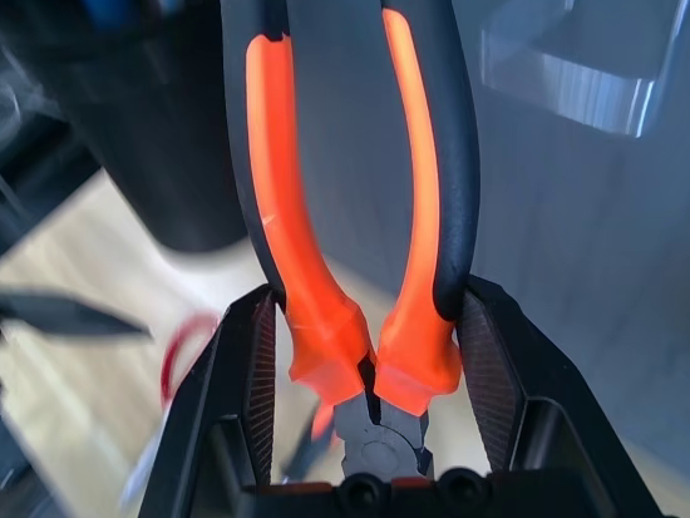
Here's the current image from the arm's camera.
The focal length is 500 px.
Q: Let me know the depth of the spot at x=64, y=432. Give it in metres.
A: 0.414 metres
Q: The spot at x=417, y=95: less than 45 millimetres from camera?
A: no
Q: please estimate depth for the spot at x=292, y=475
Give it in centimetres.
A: 37.3 centimetres
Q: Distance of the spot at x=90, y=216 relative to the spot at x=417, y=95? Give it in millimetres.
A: 536 millimetres
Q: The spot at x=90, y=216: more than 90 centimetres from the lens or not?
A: no
